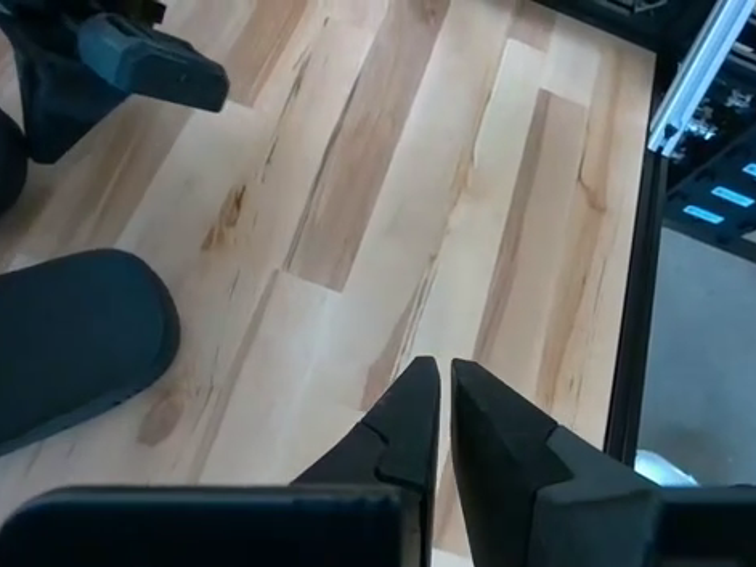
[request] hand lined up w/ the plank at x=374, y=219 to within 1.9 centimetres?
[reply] no
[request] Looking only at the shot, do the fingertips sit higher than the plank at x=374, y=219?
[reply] no
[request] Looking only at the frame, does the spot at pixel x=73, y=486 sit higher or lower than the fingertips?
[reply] lower
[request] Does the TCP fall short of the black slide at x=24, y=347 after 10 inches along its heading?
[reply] no
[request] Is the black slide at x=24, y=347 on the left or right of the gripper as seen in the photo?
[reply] left
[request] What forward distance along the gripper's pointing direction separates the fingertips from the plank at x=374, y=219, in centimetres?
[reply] 24.3 centimetres
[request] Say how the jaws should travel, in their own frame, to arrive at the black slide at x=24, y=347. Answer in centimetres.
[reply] 19.7 centimetres to the left, 5.6 centimetres down, 13.0 centimetres forward
